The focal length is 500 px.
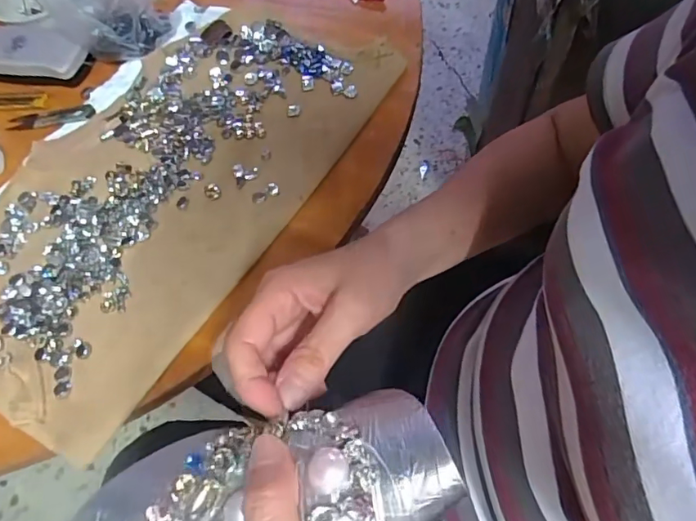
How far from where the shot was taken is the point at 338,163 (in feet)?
1.545

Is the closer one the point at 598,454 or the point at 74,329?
the point at 598,454

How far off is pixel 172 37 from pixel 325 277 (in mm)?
432

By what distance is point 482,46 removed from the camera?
1.518 metres

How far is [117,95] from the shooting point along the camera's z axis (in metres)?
0.536

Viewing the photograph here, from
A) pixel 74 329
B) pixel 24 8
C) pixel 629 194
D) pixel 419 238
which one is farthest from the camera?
pixel 24 8

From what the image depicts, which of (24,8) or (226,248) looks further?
(24,8)

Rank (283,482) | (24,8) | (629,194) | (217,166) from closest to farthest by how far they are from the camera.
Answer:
(283,482) → (629,194) → (217,166) → (24,8)

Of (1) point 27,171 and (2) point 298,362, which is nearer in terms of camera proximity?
(2) point 298,362

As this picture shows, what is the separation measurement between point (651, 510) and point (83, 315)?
15.85 inches

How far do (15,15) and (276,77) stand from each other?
13.41 inches

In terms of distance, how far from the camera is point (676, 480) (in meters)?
0.188

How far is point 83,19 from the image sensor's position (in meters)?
0.497

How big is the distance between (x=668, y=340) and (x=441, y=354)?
24.0cm

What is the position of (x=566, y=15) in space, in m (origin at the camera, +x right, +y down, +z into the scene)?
(0.264, -0.297, 0.590)

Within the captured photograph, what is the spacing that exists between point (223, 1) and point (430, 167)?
0.838 metres

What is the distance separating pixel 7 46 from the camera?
0.529 metres

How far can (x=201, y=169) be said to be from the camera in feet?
1.558

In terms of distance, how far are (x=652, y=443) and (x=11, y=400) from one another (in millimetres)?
422

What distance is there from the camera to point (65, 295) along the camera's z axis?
0.426 m

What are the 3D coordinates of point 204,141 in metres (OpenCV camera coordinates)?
(-0.142, -0.118, 0.487)

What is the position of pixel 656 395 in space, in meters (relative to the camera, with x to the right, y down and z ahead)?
(0.120, 0.052, 0.204)

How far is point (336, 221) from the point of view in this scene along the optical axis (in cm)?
44.6
